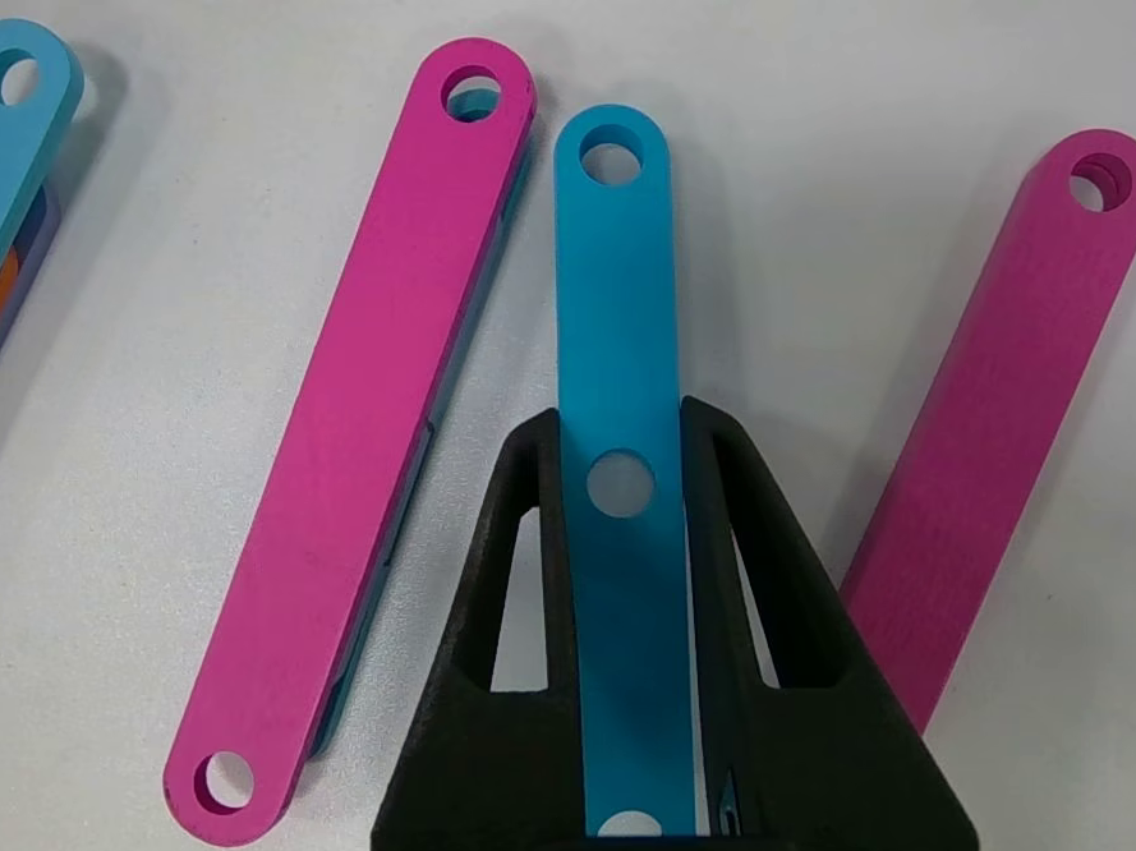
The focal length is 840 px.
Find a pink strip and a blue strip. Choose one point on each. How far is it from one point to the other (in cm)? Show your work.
Pink strip: at (358, 436), depth: about 12.8 cm
Blue strip: at (617, 294), depth: about 12.8 cm
Offset in the image plane: about 4.5 cm
Depth offset = 12.8 - 12.8 = 0.0 cm
Straight-line distance = sqrt(offset in the image plane^2 + depth offset^2) = sqrt(4.5^2 + 0.0^2) = 4.5 cm
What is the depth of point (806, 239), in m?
0.14
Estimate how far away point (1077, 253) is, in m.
0.12
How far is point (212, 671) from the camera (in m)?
0.13
